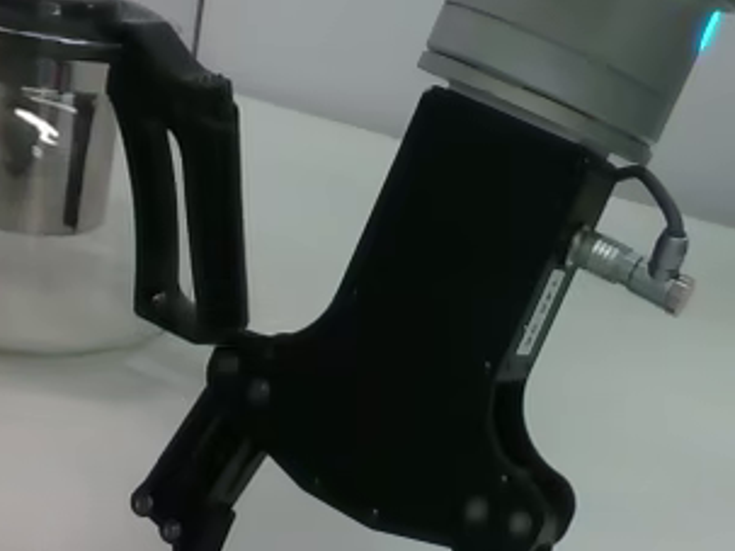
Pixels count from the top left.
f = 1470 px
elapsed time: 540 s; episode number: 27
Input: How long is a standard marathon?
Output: A standard marathon is about 42.2 kilometres long.
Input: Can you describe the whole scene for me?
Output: A black robot gripper attached to a grey cylindrical wrist is seen close up over a white surface. To the left is a clear container with a shiny metal part inside and a black handle. A short cable plugs into the side of the gripper, and a plain pale wall is behind.
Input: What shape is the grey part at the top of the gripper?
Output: It is cylindrical.
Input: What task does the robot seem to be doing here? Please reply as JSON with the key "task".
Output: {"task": "reaching for or handling a clear container with a black handle"}
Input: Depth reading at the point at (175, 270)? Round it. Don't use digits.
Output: Twenty inches.
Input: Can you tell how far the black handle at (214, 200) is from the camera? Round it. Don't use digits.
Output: Nineteen inches.
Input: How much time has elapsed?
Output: 540 seconds
